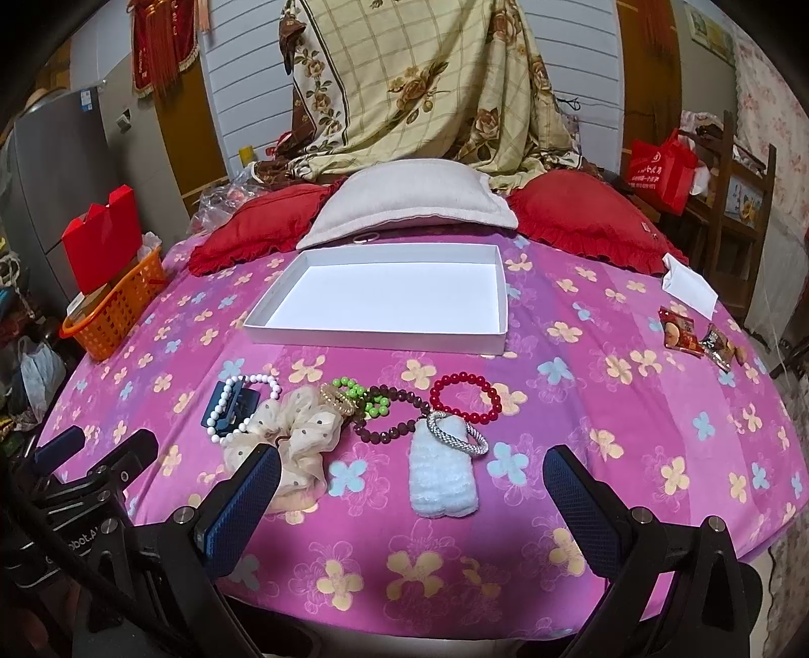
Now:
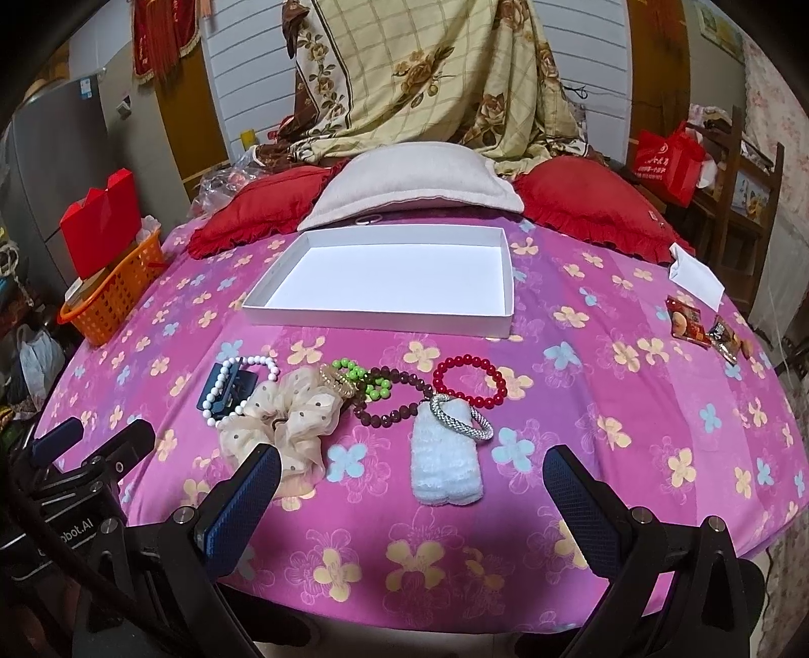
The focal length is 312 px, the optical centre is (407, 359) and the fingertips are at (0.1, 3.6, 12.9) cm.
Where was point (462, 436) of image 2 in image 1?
[458, 451]
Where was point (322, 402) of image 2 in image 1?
[323, 420]
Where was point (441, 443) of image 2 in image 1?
[438, 458]
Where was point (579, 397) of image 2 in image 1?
[572, 411]
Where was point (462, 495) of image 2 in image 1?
[458, 508]
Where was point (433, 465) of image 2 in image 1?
[430, 480]
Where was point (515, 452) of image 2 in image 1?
[510, 465]
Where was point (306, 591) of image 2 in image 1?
[309, 601]
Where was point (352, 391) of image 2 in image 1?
[352, 409]
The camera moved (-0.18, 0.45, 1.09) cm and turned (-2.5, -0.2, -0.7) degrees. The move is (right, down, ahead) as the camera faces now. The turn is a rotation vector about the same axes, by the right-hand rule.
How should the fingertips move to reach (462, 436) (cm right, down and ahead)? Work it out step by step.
In image 1: (458, 451)
Lens distortion: small
With the camera's turn undone = (458, 451) rotated by (2.5, 0.2, 0.7) degrees = (457, 437)
Disparity in x = 457 - 462 = -5 px, too small to triangulate
Estimated depth ≈ 21.7 cm
Right of the camera ≈ 3.9 cm
Down from the camera ≈ 5.5 cm
From the fingertips = (right, down, depth) - fingertips = (3.9, 5.5, 21.7) - (0.1, 3.6, 12.9) = (3.8, 1.9, 8.8) cm
Between the fingers? no
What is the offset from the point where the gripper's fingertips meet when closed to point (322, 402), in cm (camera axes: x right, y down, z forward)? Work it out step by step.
In image 1: (323, 420)
Lens distortion: small
With the camera's turn undone = (323, 420) rotated by (2.5, 0.2, 0.7) degrees = (324, 405)
Disparity in y = 405 - 402 = 3 px, too small to triangulate
Estimated depth ≈ 24.9 cm
Right of the camera ≈ -7.0 cm
Down from the camera ≈ 3.5 cm
From the fingertips = (right, down, depth) - fingertips = (-7.0, 3.5, 24.9) - (0.1, 3.6, 12.9) = (-7.1, -0.1, 12.0) cm
Between the fingers? no
